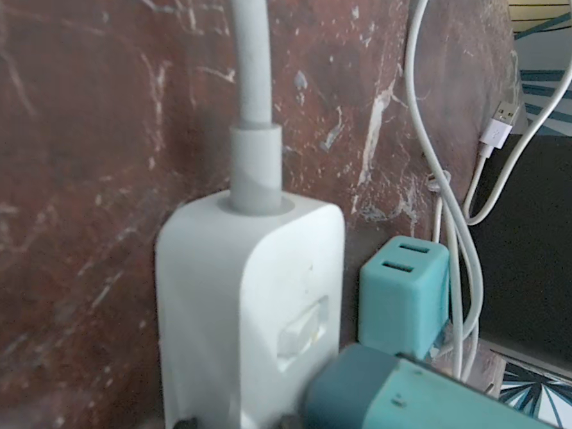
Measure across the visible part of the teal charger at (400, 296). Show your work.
Actual size ≈ 3.9 cm
Opposite edges: (358, 296), (448, 298)
Size in the image = √((448 − 358)² + (298 − 296)²) = 90 px
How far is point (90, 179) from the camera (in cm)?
7.9
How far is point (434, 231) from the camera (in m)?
0.25
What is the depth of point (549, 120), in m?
0.51
